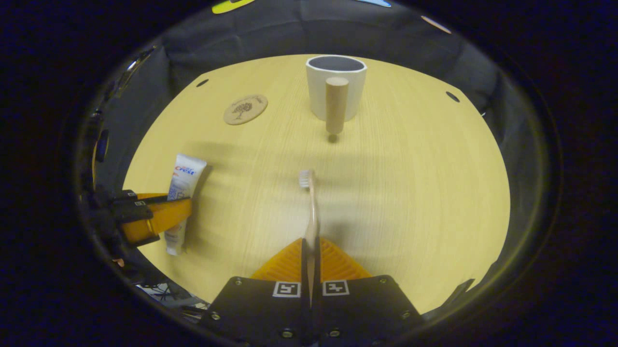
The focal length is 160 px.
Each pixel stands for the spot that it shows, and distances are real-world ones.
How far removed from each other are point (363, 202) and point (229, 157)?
202 mm

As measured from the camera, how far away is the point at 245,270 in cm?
15.1

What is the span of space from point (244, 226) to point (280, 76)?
0.371 meters

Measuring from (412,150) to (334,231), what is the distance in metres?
0.175

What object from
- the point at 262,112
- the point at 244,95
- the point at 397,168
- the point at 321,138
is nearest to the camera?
the point at 397,168

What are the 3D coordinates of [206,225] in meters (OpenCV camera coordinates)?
(-0.147, 0.076, 0.175)

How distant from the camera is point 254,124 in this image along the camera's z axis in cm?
23.4

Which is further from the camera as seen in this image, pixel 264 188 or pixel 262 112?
pixel 262 112

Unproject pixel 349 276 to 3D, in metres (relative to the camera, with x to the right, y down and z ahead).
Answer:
(0.025, 0.072, 0.079)

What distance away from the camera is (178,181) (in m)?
0.148

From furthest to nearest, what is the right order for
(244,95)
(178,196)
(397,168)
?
(244,95), (397,168), (178,196)

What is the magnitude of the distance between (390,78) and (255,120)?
0.344 m

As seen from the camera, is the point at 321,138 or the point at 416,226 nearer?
the point at 416,226

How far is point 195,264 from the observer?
0.151 m

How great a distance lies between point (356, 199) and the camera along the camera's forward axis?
0.178 meters

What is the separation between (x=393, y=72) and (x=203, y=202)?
559 mm

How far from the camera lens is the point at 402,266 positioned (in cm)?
13.9

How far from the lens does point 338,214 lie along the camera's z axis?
0.173 meters

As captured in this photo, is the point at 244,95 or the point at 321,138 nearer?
the point at 321,138

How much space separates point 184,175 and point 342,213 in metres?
0.211

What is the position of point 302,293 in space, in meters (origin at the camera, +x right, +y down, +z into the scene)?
(-0.004, 0.070, 0.061)

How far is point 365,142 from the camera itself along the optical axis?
207 millimetres

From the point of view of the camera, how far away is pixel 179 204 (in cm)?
13.7
